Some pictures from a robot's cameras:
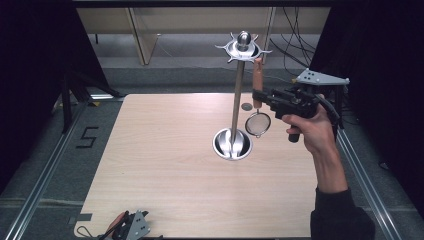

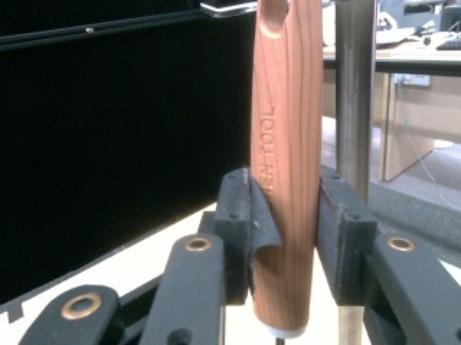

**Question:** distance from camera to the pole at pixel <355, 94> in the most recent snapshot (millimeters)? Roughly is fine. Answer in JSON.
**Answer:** {"result_mm": 155}

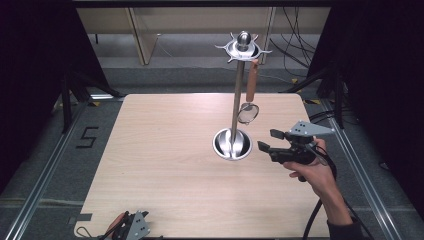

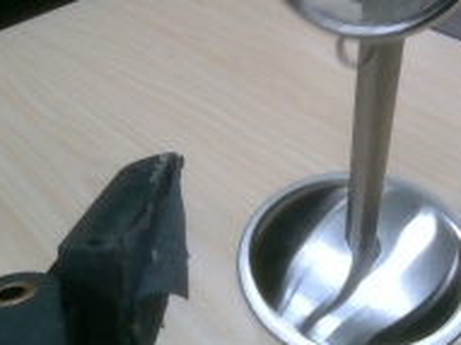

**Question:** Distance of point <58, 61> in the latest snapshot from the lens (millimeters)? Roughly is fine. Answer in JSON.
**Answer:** {"result_mm": 514}

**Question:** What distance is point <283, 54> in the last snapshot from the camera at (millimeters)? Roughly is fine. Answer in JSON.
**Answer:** {"result_mm": 489}

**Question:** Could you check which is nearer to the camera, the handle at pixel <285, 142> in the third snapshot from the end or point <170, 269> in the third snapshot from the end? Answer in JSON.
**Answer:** {"result": "point <170, 269> in the third snapshot from the end"}

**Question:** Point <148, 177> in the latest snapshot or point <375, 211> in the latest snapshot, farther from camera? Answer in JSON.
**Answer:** {"result": "point <375, 211> in the latest snapshot"}

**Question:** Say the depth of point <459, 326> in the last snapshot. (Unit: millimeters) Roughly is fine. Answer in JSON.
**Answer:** {"result_mm": 273}

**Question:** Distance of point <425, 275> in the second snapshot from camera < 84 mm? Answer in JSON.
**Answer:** {"result": true}

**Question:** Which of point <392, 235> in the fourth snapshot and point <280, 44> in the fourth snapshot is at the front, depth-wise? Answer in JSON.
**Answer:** {"result": "point <392, 235> in the fourth snapshot"}

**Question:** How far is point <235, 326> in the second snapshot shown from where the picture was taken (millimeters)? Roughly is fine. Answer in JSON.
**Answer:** {"result_mm": 428}

